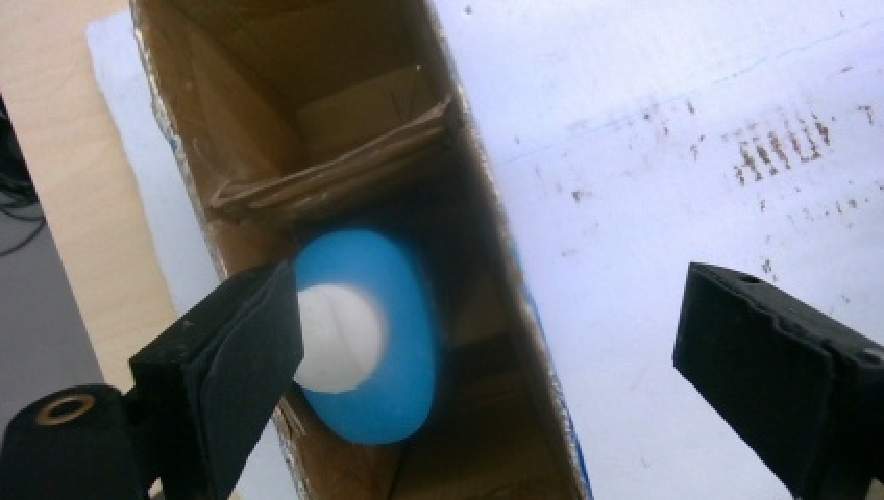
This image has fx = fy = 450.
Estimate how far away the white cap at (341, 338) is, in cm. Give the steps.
Actual span ≈ 3.2 cm
Endpoints: (339, 393), (344, 287)
Span in pixels = √((344 - 339)² + (393 - 287)²) = 106 px
Distance = focal length · actual span / span in pixels = 450 · 3.2 / 106 = 13.6 cm
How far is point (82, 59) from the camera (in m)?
0.353
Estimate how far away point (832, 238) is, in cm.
32.0
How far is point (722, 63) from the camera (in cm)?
32.3
